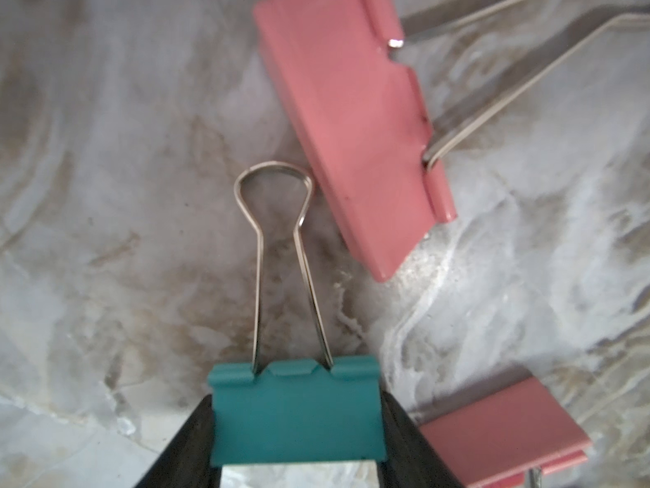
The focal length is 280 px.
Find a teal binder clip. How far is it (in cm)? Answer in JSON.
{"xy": [296, 411], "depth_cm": 8.0}
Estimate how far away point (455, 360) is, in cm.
8.7
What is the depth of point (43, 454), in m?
0.11
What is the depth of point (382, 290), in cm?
7.9
